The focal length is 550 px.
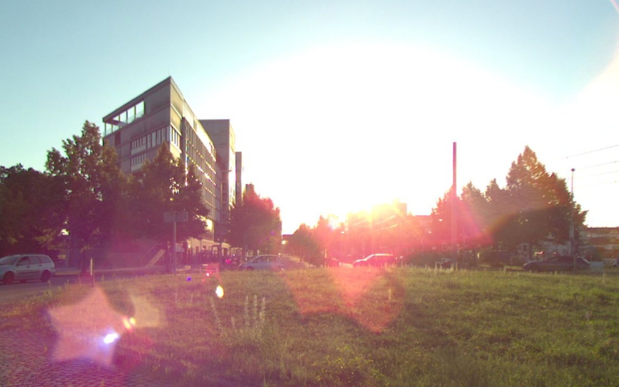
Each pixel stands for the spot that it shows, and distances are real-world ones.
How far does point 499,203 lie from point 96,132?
49.7 m

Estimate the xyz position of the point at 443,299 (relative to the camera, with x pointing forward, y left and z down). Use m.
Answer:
(12.54, -2.95, 2.32)

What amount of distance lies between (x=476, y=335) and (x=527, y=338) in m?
0.73

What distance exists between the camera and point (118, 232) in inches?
1843

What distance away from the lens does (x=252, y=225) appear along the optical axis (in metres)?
77.1

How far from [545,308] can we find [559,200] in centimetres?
6306

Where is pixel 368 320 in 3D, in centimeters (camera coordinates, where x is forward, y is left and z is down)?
(912, -96, 206)

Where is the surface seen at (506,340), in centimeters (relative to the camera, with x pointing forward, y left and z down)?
(731, -253, 187)

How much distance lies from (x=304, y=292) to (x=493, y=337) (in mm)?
7061

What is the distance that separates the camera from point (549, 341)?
6658 mm

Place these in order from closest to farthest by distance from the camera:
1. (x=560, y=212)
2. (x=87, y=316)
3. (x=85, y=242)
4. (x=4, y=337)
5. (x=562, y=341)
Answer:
1. (x=562, y=341)
2. (x=4, y=337)
3. (x=87, y=316)
4. (x=85, y=242)
5. (x=560, y=212)

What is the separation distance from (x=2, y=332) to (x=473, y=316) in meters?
8.02

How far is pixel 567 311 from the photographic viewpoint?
34.6ft

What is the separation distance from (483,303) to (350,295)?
3.10 metres

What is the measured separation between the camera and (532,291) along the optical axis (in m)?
13.7

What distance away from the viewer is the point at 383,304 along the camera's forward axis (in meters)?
11.2

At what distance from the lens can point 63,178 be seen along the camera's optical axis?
44.5 m

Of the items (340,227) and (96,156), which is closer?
(96,156)

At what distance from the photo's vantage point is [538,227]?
6920cm

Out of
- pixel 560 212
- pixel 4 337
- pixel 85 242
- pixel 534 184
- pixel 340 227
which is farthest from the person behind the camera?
pixel 340 227

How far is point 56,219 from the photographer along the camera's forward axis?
44123mm

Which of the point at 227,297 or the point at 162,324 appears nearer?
the point at 162,324

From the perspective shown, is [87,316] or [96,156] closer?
[87,316]
